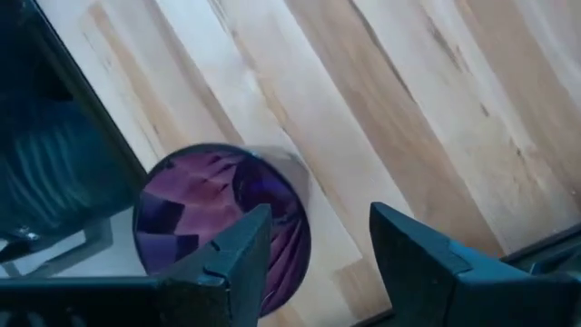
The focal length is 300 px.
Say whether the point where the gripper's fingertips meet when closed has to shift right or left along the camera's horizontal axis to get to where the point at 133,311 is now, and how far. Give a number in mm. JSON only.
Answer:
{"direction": "left", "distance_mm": 30}

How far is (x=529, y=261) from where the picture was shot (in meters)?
0.218

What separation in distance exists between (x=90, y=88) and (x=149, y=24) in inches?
3.28

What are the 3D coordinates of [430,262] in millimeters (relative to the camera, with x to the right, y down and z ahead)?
(31, 22, 67)

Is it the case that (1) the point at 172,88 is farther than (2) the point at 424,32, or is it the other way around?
(1) the point at 172,88

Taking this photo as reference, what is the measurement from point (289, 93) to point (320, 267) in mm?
152

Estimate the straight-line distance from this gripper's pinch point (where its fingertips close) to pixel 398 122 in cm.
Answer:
14.7

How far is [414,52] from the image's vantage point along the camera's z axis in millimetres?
217

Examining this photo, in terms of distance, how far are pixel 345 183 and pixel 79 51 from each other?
26.6 cm

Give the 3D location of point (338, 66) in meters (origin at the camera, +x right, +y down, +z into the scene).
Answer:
(0.035, -0.076, 0.228)

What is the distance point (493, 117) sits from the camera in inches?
8.44

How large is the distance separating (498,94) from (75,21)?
1.164ft

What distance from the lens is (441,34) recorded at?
211 mm

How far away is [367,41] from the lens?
221mm

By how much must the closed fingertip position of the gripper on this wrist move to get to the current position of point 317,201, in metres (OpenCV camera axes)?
(0.009, 0.012, 0.140)

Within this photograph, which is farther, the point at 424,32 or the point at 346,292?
the point at 346,292

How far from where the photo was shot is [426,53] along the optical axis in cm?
21.5

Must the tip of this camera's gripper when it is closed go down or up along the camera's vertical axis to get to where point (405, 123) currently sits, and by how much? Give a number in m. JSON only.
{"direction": "up", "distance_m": 0.051}

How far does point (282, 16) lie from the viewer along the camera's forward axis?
0.751 feet

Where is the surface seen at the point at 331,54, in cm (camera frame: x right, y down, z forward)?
(3.0, -8.5, 22.7)

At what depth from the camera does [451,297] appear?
2.37 inches

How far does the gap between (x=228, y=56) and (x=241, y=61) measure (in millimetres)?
12

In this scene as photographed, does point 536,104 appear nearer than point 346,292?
Yes

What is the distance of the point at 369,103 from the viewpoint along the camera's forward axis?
22.9 centimetres
